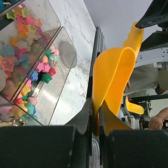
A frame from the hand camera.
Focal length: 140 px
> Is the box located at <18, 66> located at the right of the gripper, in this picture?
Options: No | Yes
No
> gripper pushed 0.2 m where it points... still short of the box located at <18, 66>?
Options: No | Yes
No
